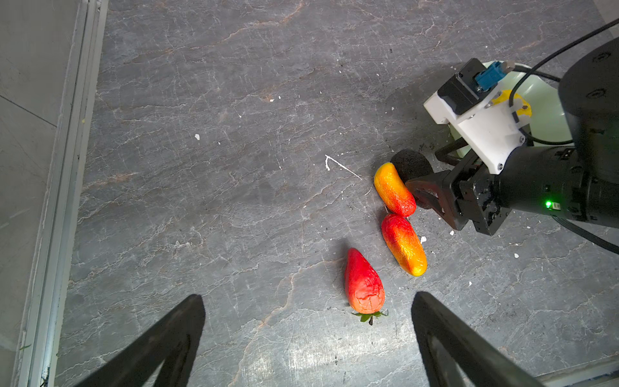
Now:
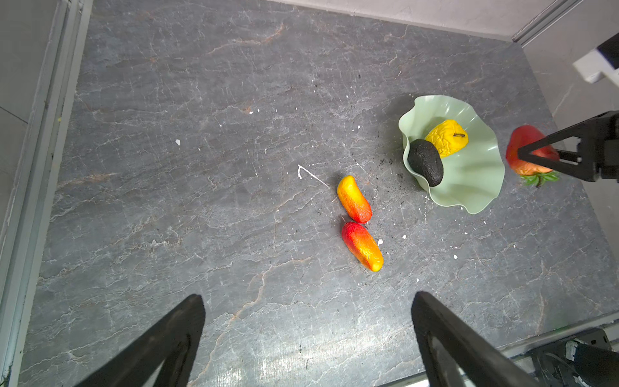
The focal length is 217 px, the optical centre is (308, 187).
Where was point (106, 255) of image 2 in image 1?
[131, 258]
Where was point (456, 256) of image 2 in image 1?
[517, 255]
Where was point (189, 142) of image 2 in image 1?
[209, 136]
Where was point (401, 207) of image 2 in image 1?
hidden
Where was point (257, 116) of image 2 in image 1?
[279, 103]
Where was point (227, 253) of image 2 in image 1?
[253, 254]
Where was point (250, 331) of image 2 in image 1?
[280, 339]
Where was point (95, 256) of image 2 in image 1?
[120, 259]
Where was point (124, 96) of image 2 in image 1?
[142, 92]
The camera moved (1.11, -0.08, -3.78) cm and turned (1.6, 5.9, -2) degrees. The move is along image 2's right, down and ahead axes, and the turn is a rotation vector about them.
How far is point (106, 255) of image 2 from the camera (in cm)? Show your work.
In image 1: (131, 258)
Lens distortion: small
Without the rotation = (131, 258) rotated by (-1.6, -5.9, 2) degrees = (85, 265)
Parallax in x = 85 − 106 = -21 px
Pixels from centre = 85 − 308 = -223 px
Depth = (focal length × move right − pixels from centre × move ahead) / parallax = (217 × 1.11 − (-223) × (-3.78)) / (-21) = (240.87 − 842.94) / (-21) = -602.07 / (-21) = 28.7 cm
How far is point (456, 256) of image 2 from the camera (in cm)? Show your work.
In image 1: (517, 255)
Lens distortion: small
Without the rotation = (517, 255) rotated by (-1.6, -5.9, 2) degrees = (477, 262)
Parallax in x = 477 − 456 = 21 px
Pixels from centre = 477 − 308 = 169 px
Depth = (focal length × move right − pixels from centre × move ahead) / parallax = (217 × 1.11 − 169 × (-3.78)) / 21 = (240.87 − (-638.82)) / 21 = 879.69 / 21 = 41.9 cm
